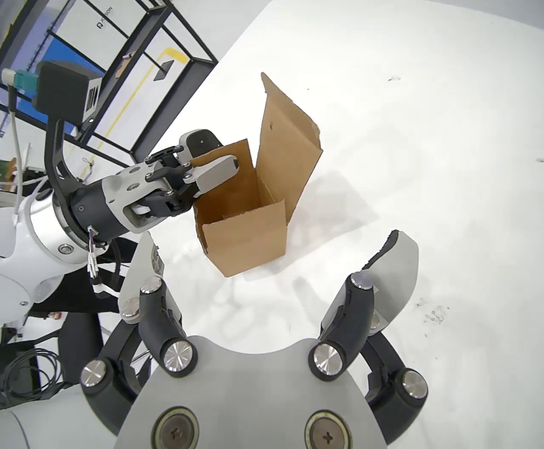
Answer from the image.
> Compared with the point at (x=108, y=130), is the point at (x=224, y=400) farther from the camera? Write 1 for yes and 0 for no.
0
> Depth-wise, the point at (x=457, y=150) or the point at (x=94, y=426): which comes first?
the point at (x=457, y=150)
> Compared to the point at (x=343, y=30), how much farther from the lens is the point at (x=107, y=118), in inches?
roughly 88 inches
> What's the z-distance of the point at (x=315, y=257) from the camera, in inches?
roughly 9 inches
